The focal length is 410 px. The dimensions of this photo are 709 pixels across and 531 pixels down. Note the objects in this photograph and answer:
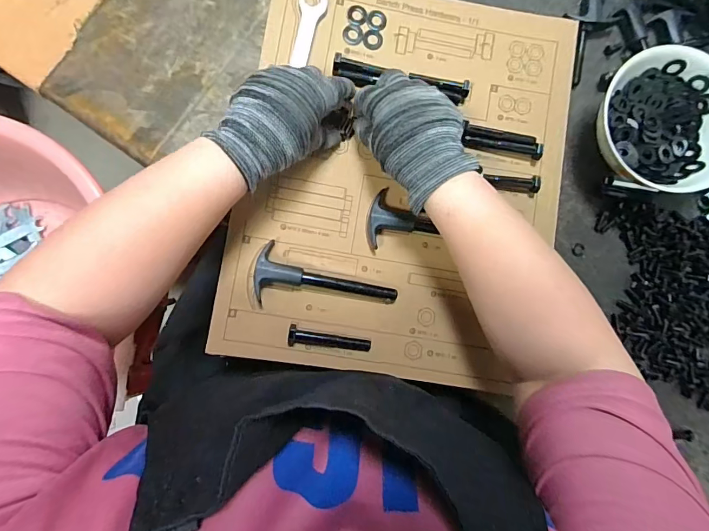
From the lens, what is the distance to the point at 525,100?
410 millimetres

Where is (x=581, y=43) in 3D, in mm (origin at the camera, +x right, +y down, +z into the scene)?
(239, -234, 430)

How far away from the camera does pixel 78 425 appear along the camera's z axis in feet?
0.71

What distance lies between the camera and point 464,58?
1.351ft

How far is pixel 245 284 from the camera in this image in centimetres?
37.1

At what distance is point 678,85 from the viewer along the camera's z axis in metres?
0.41

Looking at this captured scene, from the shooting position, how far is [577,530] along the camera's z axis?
214 mm

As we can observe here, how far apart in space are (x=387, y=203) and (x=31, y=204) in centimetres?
51.6

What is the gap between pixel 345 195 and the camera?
39.0 centimetres

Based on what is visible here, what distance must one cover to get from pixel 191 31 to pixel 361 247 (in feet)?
0.89

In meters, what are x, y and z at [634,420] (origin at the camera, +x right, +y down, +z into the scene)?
(0.169, 0.094, 0.247)

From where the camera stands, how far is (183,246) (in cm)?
29.2

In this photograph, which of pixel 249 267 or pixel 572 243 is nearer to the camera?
pixel 249 267

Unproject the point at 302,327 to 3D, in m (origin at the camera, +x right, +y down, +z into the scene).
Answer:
(-0.048, 0.057, 0.374)

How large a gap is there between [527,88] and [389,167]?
0.632 feet

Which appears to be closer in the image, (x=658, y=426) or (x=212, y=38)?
(x=658, y=426)

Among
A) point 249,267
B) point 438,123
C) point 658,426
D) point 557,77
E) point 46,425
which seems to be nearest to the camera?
point 46,425

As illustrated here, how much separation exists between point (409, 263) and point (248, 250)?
0.15m

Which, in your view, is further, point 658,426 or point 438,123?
point 438,123

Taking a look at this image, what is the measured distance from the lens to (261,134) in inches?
11.92

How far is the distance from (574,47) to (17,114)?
1.23 m

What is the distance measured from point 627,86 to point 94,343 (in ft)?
1.68

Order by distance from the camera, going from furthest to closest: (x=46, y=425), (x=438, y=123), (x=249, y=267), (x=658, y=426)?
(x=249, y=267) → (x=438, y=123) → (x=658, y=426) → (x=46, y=425)
